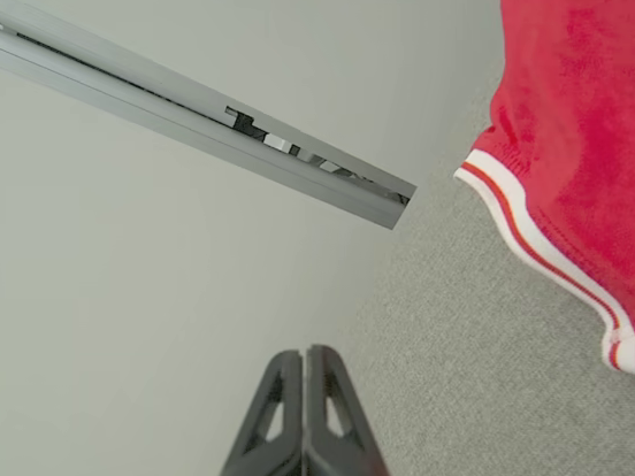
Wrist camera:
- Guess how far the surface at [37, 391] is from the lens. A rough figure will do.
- 776 millimetres
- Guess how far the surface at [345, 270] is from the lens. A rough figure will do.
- 765 millimetres
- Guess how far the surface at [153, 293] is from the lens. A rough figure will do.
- 749 millimetres
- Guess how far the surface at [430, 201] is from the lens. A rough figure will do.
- 383 millimetres
